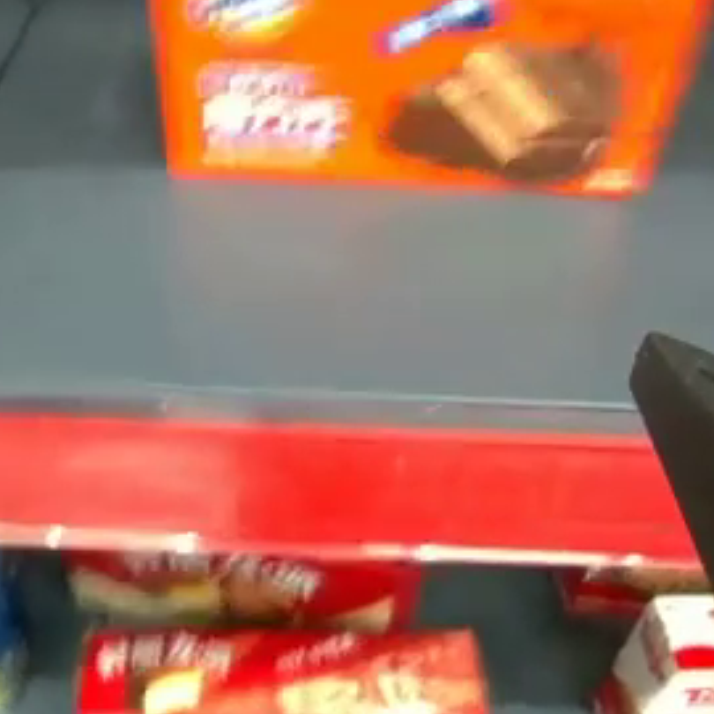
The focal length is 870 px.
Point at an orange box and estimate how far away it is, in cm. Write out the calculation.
Location: (448, 46)
Edge pixels: (157, 50), (696, 50)
Size in pixels = 696 - 157 = 539 px
Real size ~ 19.3 cm
Distance from the camera = focal length * real size / size in pixels = 870 * 19.3 / 539 = 31.2 cm
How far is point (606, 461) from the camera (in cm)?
24.9
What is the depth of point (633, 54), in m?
0.312
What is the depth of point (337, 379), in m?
0.263
